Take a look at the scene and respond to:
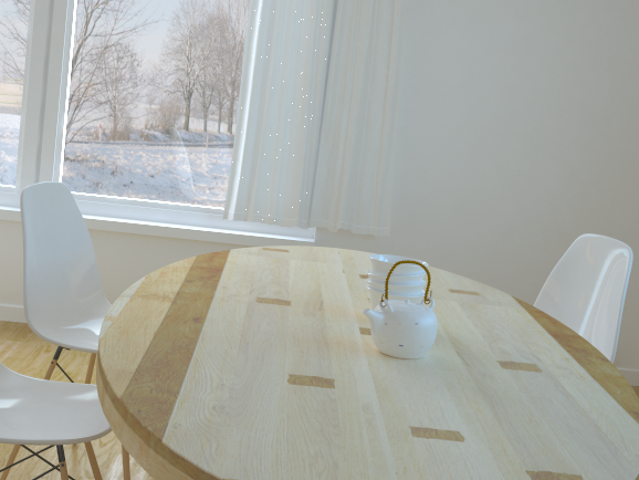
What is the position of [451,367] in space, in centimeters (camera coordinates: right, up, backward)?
(28, -27, -215)

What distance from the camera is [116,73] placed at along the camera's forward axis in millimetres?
4644

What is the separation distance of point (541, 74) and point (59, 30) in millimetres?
2298

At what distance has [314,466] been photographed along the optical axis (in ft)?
5.00

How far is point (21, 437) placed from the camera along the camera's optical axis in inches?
85.3

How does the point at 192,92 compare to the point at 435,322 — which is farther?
the point at 192,92

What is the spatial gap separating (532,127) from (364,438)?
3.24 meters

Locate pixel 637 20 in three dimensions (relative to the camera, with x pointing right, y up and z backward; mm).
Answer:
(1499, 1035, -4577)

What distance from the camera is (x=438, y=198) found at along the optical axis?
4692 mm

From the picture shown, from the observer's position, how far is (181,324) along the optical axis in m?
2.24

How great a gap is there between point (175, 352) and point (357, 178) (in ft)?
8.71

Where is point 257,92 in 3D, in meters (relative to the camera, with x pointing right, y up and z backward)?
(-0.29, 0.69, -4.51)

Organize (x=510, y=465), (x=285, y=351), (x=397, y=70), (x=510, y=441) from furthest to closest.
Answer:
(x=397, y=70) → (x=285, y=351) → (x=510, y=441) → (x=510, y=465)

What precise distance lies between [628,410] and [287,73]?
9.25ft

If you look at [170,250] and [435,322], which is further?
[170,250]

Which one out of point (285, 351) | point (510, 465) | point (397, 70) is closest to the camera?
point (510, 465)

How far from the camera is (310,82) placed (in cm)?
446

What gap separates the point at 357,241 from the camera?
4715 mm

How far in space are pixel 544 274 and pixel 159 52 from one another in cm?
214

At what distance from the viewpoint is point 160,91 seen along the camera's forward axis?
4.66 metres

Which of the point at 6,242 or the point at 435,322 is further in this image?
the point at 6,242

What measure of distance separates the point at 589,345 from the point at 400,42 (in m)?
2.35

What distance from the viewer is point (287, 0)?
444 centimetres
